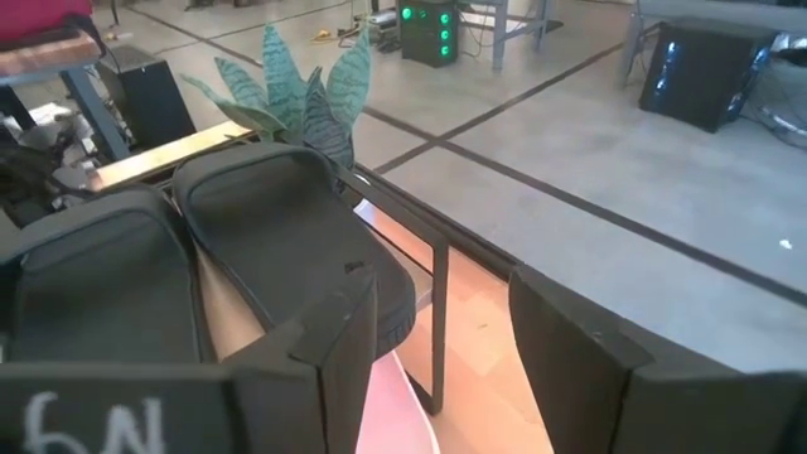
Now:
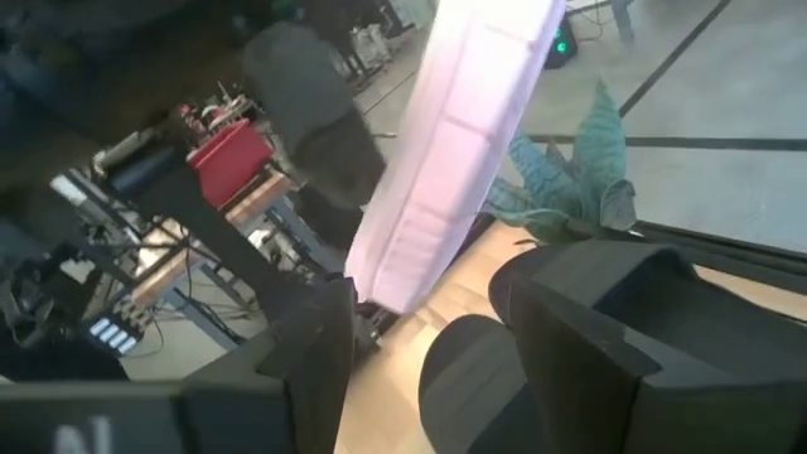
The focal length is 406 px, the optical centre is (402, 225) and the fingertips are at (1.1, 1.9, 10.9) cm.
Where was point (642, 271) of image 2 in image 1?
[279, 162]
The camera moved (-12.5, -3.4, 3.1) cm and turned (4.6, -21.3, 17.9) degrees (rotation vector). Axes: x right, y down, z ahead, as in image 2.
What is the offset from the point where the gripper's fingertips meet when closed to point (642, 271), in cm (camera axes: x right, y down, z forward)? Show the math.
Match in image 1: (279, 162)
Lens distortion: small
Without the rotation = (279, 162) rotated by (-4.6, 21.3, -17.9) degrees = (424, 213)
Shift in x = 424 − 642 = -218 px
Pixels from centre = 424 − 402 = 22 px
Depth = (focal length × move right − pixels from centre × move ahead) / shift = (406 × (-12.5) − 22 × 3.1) / (-218) = (-5075 − 68.2) / (-218) = -5143.2 / (-218) = 23.6 cm
Right of the camera ≈ 14.1 cm
Down from the camera ≈ 2.7 cm
Offset = (right, down, depth) − fingertips = (14.1, 2.7, 23.6) − (1.1, 1.9, 10.9) = (13.0, 0.8, 12.7) cm
Between the fingers? no
